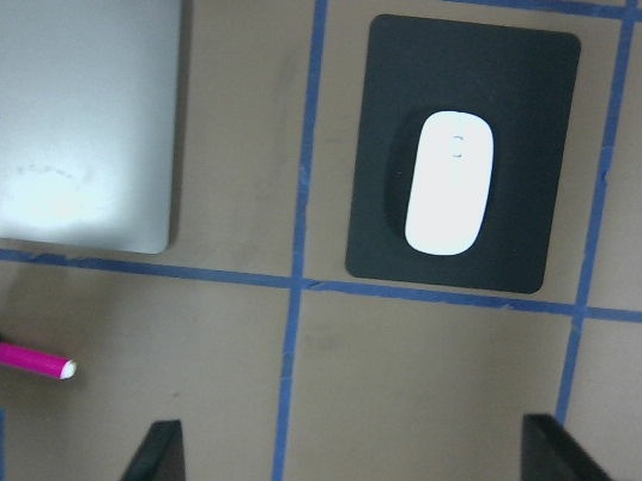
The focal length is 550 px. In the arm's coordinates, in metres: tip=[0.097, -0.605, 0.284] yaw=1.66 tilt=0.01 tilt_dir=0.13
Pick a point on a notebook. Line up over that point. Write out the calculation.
Notebook: at (50, 73)
Where the gripper would land: (323, 262)
Error right in the image ≈ -0.209 m
Error up in the image ≈ 0.154 m
Image right, in the arm's axes = (cos(yaw), sin(yaw)) = (cos(1.66), sin(1.66)) = (-0.089, 0.996)
Image up, in the arm's axes = (-sin(yaw), cos(yaw)) = (-0.996, -0.089)
Move = error right · image right + error up · image up = -0.209 · (-0.089, 0.996) + 0.154 · (-0.996, -0.089) = (-0.135, -0.222) m
Target = tip + move = (0.097, -0.605) + (-0.135, -0.222) = (-0.038, -0.827) m
Distance to move = √((-0.135)² + (-0.222)²) = 0.260 m
Lined up to begin with (within 0.02 m)? 0.260 ≥ 0.02, so no
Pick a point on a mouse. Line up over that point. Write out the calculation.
Mouse: at (455, 146)
Where the gripper would land: (323, 262)
Error right in the image ≈ 0.101 m
Error up in the image ≈ 0.092 m
Image right, in the arm's axes = (cos(yaw), sin(yaw)) = (cos(1.66), sin(1.66)) = (-0.089, 0.996)
Image up, in the arm's axes = (-sin(yaw), cos(yaw)) = (-0.996, -0.089)
Move = error right · image right + error up · image up = 0.101 · (-0.089, 0.996) + 0.092 · (-0.996, -0.089) = (-0.101, 0.092) m
Target = tip + move = (0.097, -0.605) + (-0.101, 0.092) = (-0.004, -0.513) m
Distance to move = √((-0.101)² + 0.092²) = 0.137 m
Lined up to begin with (within 0.02 m)? 0.137 ≥ 0.02, so no
